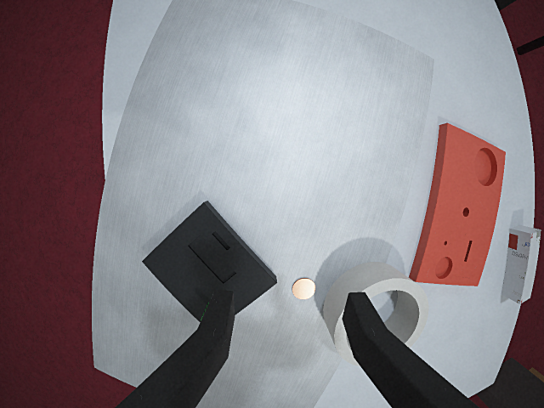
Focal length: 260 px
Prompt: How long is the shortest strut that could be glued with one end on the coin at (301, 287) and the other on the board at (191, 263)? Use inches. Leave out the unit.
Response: 0.7

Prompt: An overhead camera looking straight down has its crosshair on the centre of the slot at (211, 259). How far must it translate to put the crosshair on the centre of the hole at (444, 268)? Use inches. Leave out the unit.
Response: 9.6

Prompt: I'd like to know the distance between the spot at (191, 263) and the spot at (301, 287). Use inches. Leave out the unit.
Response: 4.3

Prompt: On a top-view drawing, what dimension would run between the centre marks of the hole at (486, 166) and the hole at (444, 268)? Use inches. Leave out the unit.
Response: 5.1

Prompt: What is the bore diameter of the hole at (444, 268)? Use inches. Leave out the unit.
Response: 1.0

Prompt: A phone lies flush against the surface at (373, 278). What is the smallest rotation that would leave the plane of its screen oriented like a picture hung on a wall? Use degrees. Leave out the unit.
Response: 0

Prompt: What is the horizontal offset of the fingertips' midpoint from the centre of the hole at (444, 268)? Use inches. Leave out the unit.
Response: 7.5

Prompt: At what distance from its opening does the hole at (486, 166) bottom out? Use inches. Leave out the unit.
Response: 0.4

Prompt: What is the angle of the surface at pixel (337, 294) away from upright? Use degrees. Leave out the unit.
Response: 0

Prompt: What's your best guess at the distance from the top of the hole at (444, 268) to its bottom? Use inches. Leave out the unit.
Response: 0.3

